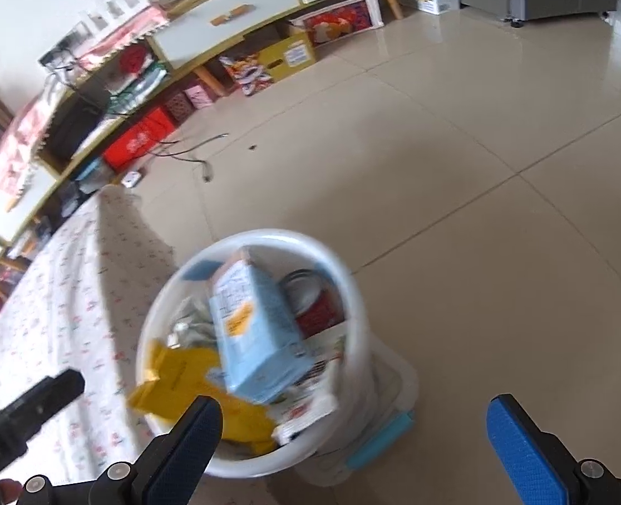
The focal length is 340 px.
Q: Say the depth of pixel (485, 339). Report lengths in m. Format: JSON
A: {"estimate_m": 0.449}
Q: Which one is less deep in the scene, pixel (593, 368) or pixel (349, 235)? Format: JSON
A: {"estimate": "pixel (593, 368)"}
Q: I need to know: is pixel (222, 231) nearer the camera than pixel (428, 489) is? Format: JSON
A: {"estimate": false}
